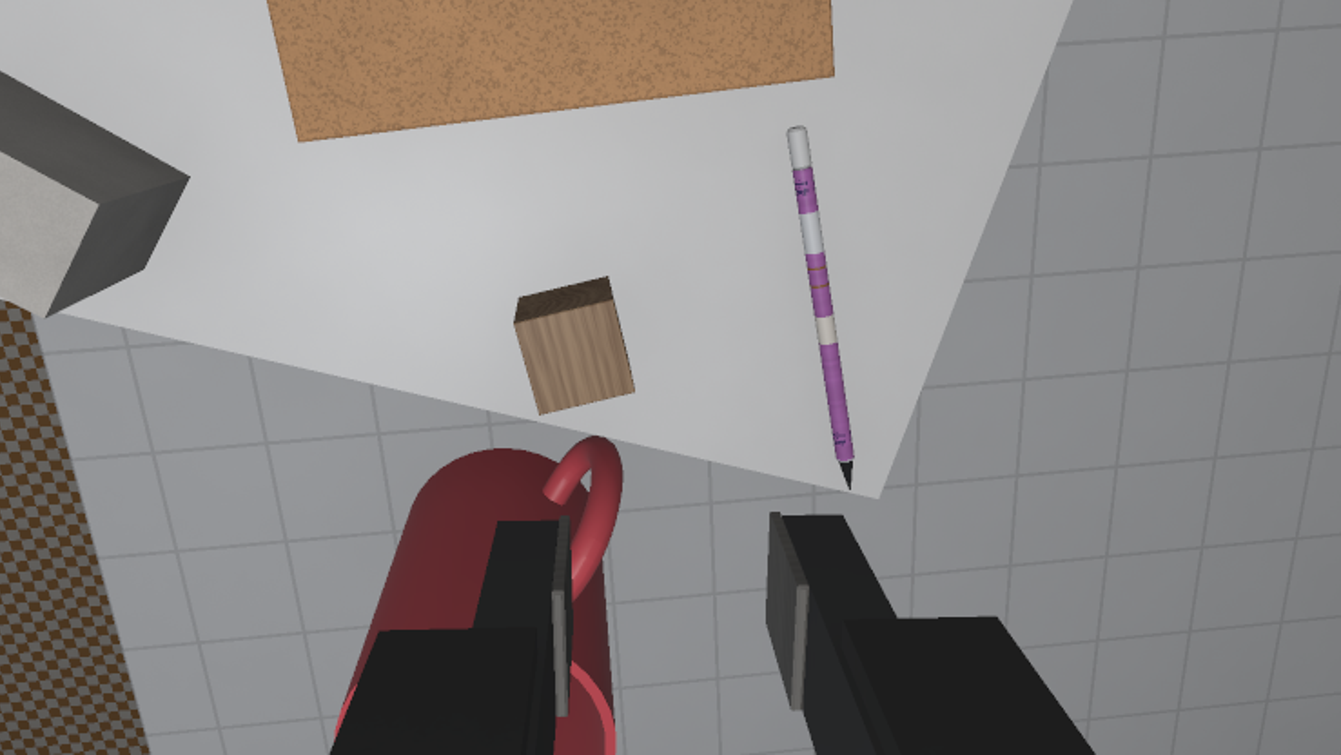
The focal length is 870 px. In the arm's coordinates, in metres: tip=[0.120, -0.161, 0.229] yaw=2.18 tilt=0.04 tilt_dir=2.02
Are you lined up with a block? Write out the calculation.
Block: at (572, 345)
Where the gripper would land: (615, 303)
Gap right in the picture ≈ -0.017 m
Gap up in the picture ≈ -0.005 m
Picture right, in the arm's axes = (cos(yaw), sin(yaw)) = (cos(2.18), sin(2.18)) = (-0.572, 0.820)
Picture up, in the arm's axes = (-sin(yaw), cos(yaw)) = (-0.820, -0.572)
Move = gap right × picture right + gap up × picture up = -0.017 × (-0.572, 0.820) + (-0.005) × (-0.820, -0.572) = (0.014, -0.011) m
Goal = tip + move = (0.120, -0.161) + (0.014, -0.011) = (0.134, -0.172) m
Length of the move = √(0.014² + (-0.011)²) = 0.018 m
Lined up (within 0.02 m)? 0.018 < 0.02, so yes
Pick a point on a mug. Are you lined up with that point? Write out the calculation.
Mug: at (460, 552)
Where the gripper would land: (615, 303)
Gap right in the picture ≈ -0.052 m
Gap up in the picture ≈ -0.057 m
Picture right, in the arm's axes = (cos(yaw), sin(yaw)) = (cos(2.18), sin(2.18)) = (-0.572, 0.820)
Picture up, in the arm's axes = (-sin(yaw), cos(yaw)) = (-0.820, -0.572)
Move = gap right × picture right + gap up × picture up = -0.052 × (-0.572, 0.820) + (-0.057) × (-0.820, -0.572) = (0.076, -0.010) m
Goal = tip + move = (0.120, -0.161) + (0.076, -0.010) = (0.196, -0.171) m
Length of the move = √(0.076² + (-0.010)²) = 0.077 m
Lined up (within 0.02 m)? 0.077 ≥ 0.02, so no
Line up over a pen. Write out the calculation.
Pen: at (821, 296)
Where the gripper would land: (615, 303)
Gap right in the picture ≈ 0.075 m
Gap up in the picture ≈ 0.003 m
Picture right, in the arm's axes = (cos(yaw), sin(yaw)) = (cos(2.18), sin(2.18)) = (-0.572, 0.820)
Picture up, in the arm's axes = (-sin(yaw), cos(yaw)) = (-0.820, -0.572)
Move = gap right × picture right + gap up × picture up = 0.075 × (-0.572, 0.820) + 0.003 × (-0.820, -0.572) = (-0.045, 0.060) m
Goal = tip + move = (0.120, -0.161) + (-0.045, 0.060) = (0.075, -0.101) m
Length of the move = √((-0.045)² + 0.060²) = 0.075 m
Lined up already (within 0.02 m)? 0.075 ≥ 0.02, so no
